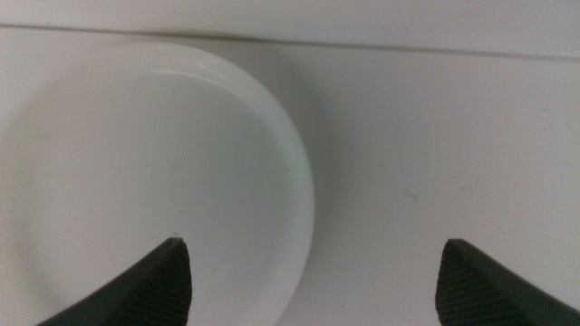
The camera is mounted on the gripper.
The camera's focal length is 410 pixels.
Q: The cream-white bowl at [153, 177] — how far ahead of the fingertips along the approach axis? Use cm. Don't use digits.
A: thirteen centimetres
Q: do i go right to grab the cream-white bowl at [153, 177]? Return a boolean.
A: false
